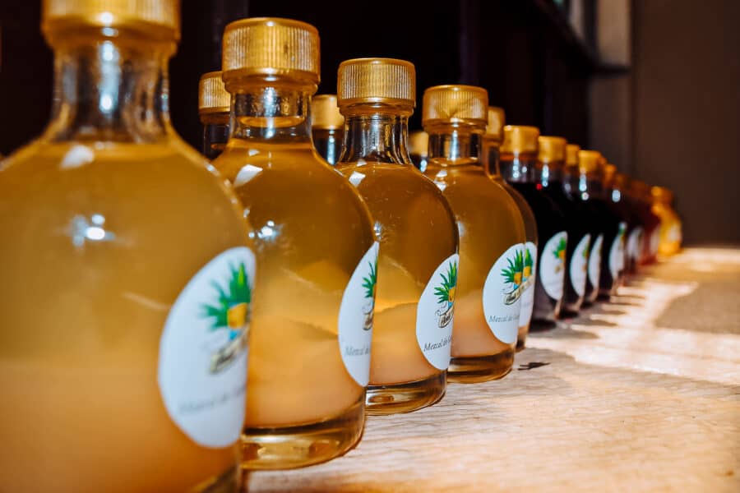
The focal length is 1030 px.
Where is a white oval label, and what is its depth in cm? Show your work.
Location: (210, 350)
Edge pixels: (198, 444), (224, 251)
Span in pixels = √((224 − 198)² + (444 − 251)²) = 195 px
True span ≈ 5.2 cm
Distance from the camera = focal length × true span ÷ span in pixels = 1030 × 5.2 ÷ 195 = 27.5 cm
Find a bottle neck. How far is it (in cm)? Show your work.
Location: (110, 91)
Edge pixels: (54, 96), (168, 85)
Span in pixels = √((168 − 54)² + (96 − 85)²) = 115 px
True span ≈ 3.1 cm
Distance from the camera = focal length × true span ÷ span in pixels = 1030 × 3.1 ÷ 115 = 27.8 cm
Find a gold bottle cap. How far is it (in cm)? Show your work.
Location: (271, 48)
Edge pixels: (224, 44), (318, 52)
Span in pixels = √((318 − 224)² + (52 − 44)²) = 94 px
True span ≈ 2.9 cm
Distance from the camera = focal length × true span ÷ span in pixels = 1030 × 2.9 ÷ 94 = 31.8 cm
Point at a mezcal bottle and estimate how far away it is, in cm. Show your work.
Location: (295, 255)
Edge pixels: (272, 18), (318, 462)
Span in pixels = √((318 − 272)² + (462 − 18)²) = 446 px
True span ≈ 14.2 cm
Distance from the camera = focal length × true span ÷ span in pixels = 1030 × 14.2 ÷ 446 = 32.8 cm
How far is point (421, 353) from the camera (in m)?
0.396
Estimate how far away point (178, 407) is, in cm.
27.3
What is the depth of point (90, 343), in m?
0.262
